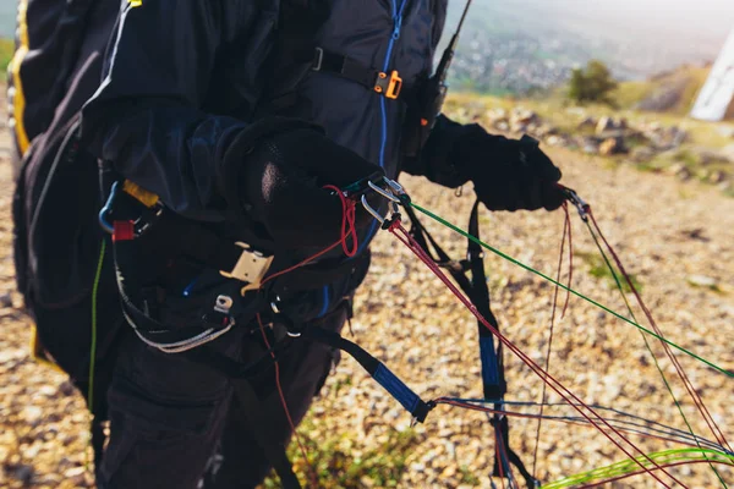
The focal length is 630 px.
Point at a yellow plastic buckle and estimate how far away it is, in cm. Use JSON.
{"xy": [250, 268], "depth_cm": 94.9}
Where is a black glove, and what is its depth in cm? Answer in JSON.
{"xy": [301, 187], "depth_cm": 73.1}
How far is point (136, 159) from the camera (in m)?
0.82
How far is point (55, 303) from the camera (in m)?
1.01
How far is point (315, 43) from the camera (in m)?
0.90
